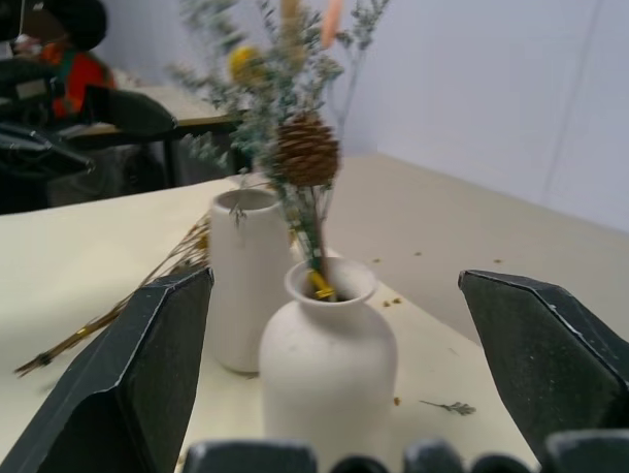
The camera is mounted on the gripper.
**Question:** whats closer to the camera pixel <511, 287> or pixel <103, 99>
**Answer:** pixel <511, 287>

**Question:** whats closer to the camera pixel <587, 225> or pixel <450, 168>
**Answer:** pixel <587, 225>

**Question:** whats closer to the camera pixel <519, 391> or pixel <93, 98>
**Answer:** pixel <519, 391>

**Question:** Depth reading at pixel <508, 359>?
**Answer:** 84 millimetres

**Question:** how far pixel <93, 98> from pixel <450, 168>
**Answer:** 696 millimetres

